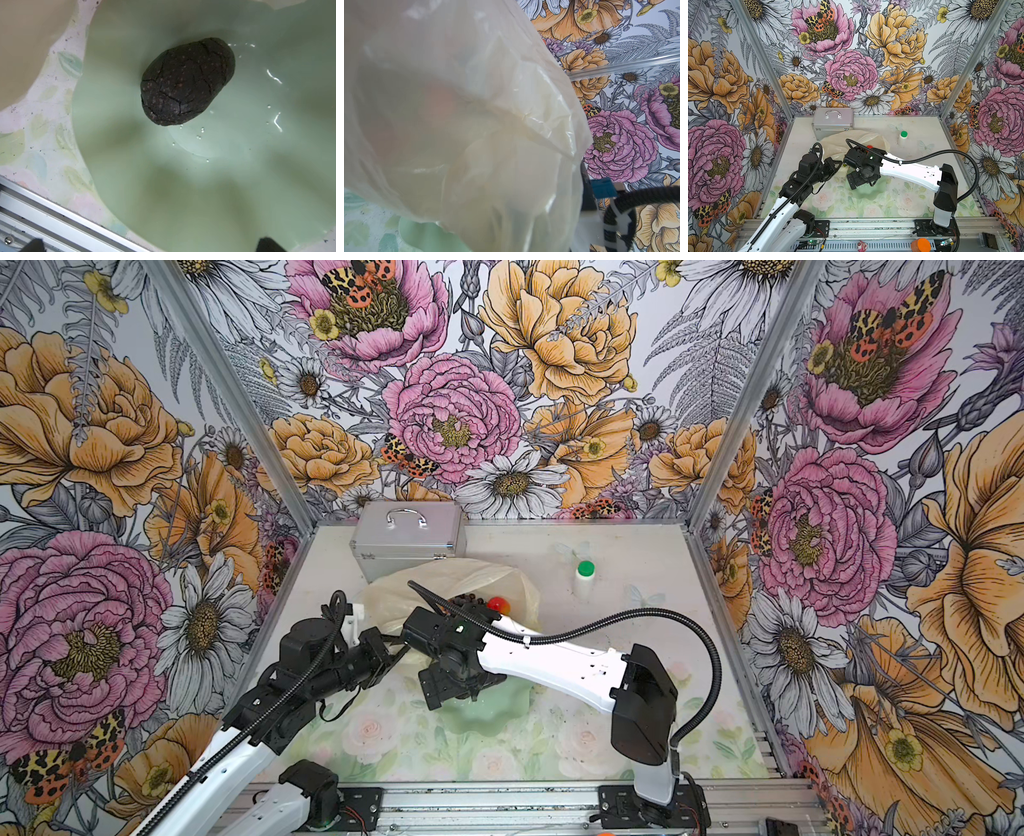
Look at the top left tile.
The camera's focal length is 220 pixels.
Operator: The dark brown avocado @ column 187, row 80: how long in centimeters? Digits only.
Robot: 8.0
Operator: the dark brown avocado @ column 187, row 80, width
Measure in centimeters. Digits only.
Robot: 5.1
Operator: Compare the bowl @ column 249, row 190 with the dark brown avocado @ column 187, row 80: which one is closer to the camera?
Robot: dark brown avocado
